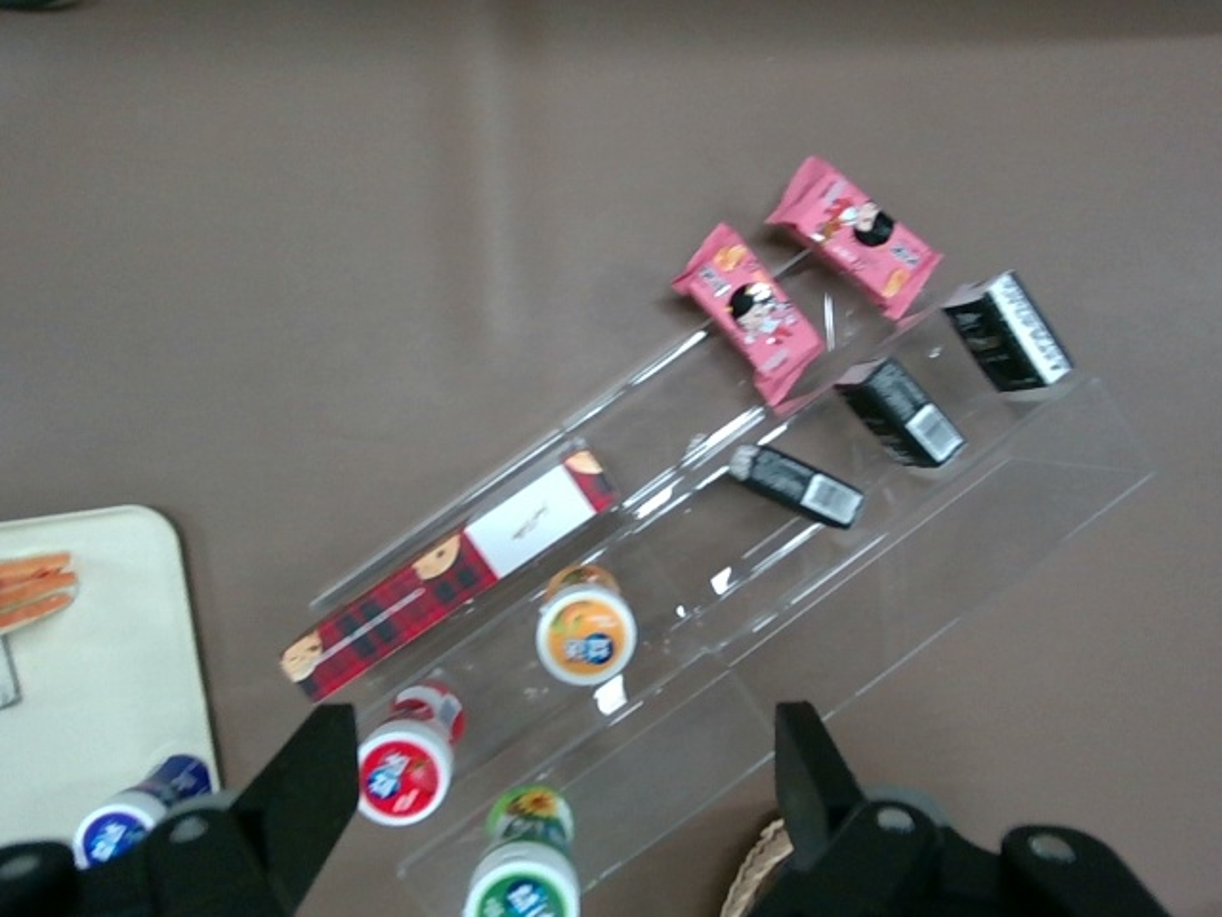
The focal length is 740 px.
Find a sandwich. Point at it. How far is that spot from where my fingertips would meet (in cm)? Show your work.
Where the fingertips would meet: at (573, 712), depth ≈ 15.5 cm
Sandwich: at (35, 589), depth ≈ 54.3 cm
Forward = object depth − fingertip depth = 54.3 − 15.5 = 38.8 cm
Right of the fingertips ≈ -42.6 cm
Down from the fingertips ≈ 4.4 cm
Total distance = √(forward² + right² + down²) = √(38.8² + (-42.6)² + 4.4²) = 57.8 cm
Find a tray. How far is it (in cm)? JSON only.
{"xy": [107, 652], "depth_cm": 56.1}
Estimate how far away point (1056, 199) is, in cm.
59.8
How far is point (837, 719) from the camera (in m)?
0.60
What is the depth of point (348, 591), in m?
0.57
